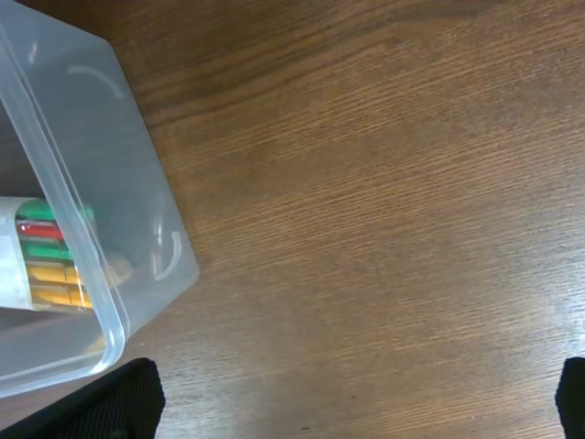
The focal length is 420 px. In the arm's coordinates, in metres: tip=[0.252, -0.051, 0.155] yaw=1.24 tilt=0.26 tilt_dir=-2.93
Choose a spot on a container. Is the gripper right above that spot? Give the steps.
Container: at (49, 139)
Going straight down, the gripper lands at: (391, 229)
Offset right in the image: about -0.142 m
Offset up in the image: about 0.055 m
Image right, in the arm's axes = (cos(yaw), sin(yaw)) = (cos(1.24), sin(1.24)) = (0.325, 0.946)
Image up, in the arm's axes = (-sin(yaw), cos(yaw)) = (-0.946, 0.325)
Move = offset right * image right + offset up * image up = -0.142 * (0.325, 0.946) + 0.055 * (-0.946, 0.325) = (-0.098, -0.116) m
Goal = tip + move = (0.252, -0.051) + (-0.098, -0.116) = (0.154, -0.167) m
Length of the move = sqrt((-0.098)^2 + (-0.116)^2) = 0.152 m
Lined up (within 0.02 m)? 0.152 >= 0.02, so no
